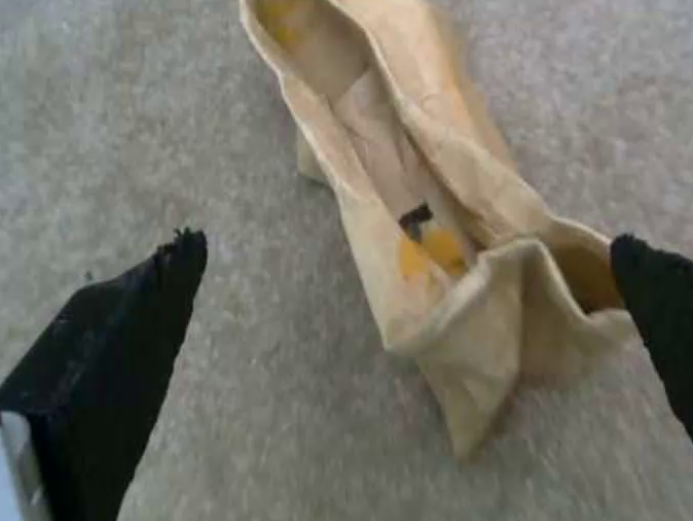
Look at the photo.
(1) How far does the camera sit from the brown paper wrapper at (411, 209)? Use cm. Number only.
Solution: 22.3
(2) Taking depth into account, what's the distance between the brown paper wrapper at (411, 209) and point (431, 41)? Use cm. Number only.
Solution: 5.4
(3) Next, the distance between point (403, 51) and point (330, 51). Use cm. Number only.
Solution: 4.9
(4) Distance of point (403, 51) from the lens? Use cm. Number only.
Solution: 19.6
(5) What's farther from the viewpoint: point (526, 5) or point (431, 41)?
Solution: point (526, 5)
(6) What distance separates point (185, 454) from the camera? Use cm. Number only.
Solution: 20.2
(7) Compute the depth of point (330, 51) in camera coordinates. Use cm. Number only.
Solution: 23.3
(8) Camera distance of point (184, 14)? Use cm. Number only.
Solution: 29.6
